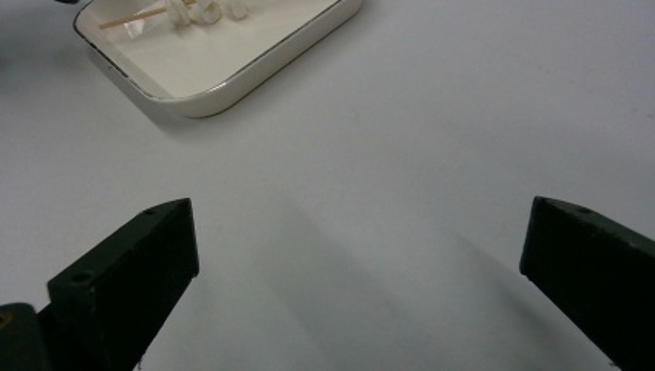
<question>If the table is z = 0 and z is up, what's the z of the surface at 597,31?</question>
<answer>0.0cm</answer>
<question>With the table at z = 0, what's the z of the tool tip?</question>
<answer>1.5cm</answer>
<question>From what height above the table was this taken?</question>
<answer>11.3cm</answer>
